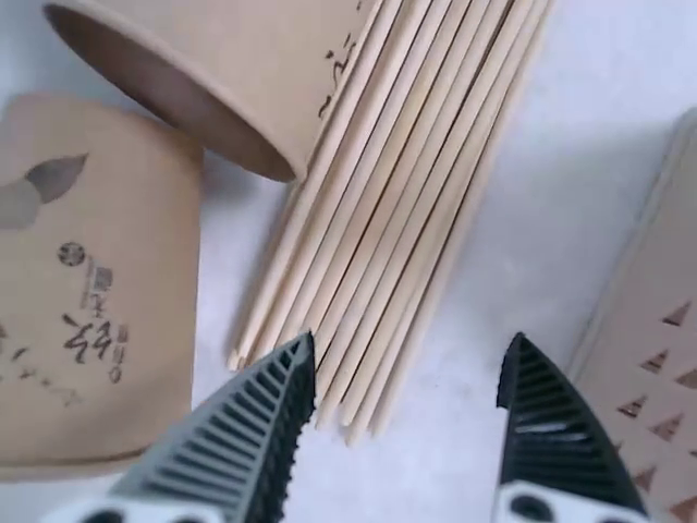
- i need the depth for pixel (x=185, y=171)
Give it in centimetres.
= 12.9
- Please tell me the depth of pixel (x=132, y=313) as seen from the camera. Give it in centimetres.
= 10.8
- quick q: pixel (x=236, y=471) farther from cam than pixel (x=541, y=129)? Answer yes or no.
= no
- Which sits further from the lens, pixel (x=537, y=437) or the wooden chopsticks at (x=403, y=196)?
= wooden chopsticks at (x=403, y=196)
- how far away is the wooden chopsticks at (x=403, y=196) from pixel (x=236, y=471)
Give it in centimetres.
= 10.2
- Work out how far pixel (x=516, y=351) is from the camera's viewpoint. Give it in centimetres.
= 11.7
